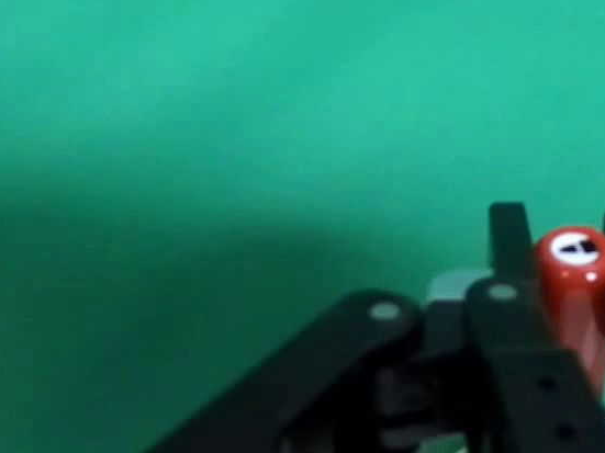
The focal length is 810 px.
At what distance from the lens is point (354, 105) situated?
30.8 centimetres

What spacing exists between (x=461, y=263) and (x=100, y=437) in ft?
0.449

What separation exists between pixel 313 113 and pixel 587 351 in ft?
0.581

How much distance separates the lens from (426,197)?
29.7cm

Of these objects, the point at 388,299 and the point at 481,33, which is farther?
the point at 481,33

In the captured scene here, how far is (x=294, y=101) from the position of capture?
0.310m

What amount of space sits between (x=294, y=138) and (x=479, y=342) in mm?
202

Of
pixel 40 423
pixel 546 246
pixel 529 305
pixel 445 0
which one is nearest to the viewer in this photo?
pixel 529 305

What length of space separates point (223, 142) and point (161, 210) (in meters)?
0.033

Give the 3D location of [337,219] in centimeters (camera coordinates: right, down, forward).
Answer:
(1.3, -0.3, 29.9)

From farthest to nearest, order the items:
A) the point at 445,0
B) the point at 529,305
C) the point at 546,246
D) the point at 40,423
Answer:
the point at 445,0 > the point at 40,423 > the point at 546,246 > the point at 529,305

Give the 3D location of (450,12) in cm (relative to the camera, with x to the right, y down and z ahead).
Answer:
(5.9, -8.6, 31.2)

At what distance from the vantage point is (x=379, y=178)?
11.84 inches

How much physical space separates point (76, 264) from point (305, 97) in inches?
4.03

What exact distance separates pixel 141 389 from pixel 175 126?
0.314 feet

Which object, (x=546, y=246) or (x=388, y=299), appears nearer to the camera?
(x=388, y=299)

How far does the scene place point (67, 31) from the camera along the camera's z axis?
1.063 feet

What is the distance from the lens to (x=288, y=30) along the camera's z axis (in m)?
0.317

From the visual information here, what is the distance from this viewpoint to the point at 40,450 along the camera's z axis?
0.291 m

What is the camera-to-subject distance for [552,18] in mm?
308

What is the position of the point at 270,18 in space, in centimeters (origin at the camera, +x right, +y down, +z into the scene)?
(-1.2, -8.2, 31.8)

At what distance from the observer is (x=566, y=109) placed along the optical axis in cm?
30.0
